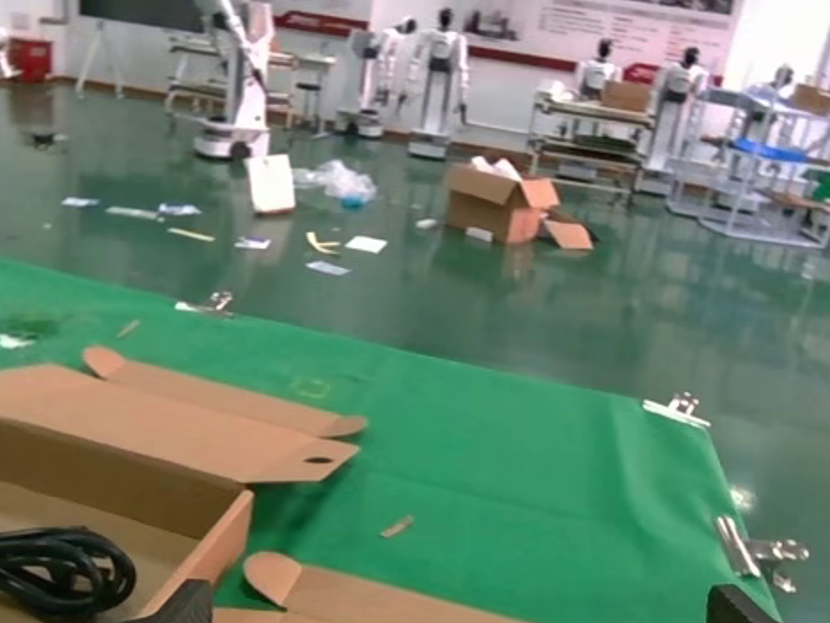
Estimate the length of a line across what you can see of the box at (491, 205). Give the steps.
Real span: about 61.5 cm
Edge pixels: (449, 198), (541, 214)
Span in pixels = sqrt((541 - 449)^2 + (214 - 198)^2) = 93 px
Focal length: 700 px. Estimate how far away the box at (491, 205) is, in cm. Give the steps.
Distance from the camera = focal length * real span / span in pixels = 700 * 61.5 / 93 = 462.9 cm
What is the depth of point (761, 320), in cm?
372.1
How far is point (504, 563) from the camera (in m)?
0.533
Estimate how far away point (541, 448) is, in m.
0.712
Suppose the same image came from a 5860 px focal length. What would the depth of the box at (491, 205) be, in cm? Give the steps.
Distance from the camera = focal length * real span / span in pixels = 5860 * 61.5 / 93 = 3875.2 cm
